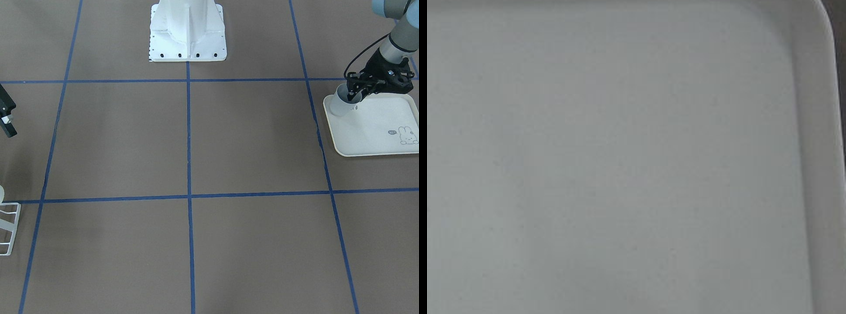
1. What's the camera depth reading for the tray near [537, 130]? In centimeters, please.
about 21.0 centimeters
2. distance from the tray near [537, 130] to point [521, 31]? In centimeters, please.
about 3.5 centimeters
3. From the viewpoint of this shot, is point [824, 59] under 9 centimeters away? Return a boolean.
false
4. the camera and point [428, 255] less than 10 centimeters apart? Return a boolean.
false
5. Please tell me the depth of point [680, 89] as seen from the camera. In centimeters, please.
about 21.7 centimeters
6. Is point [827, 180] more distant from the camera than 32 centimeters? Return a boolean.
false
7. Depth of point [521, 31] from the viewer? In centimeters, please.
about 21.4 centimeters
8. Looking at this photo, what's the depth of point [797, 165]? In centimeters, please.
about 21.7 centimeters
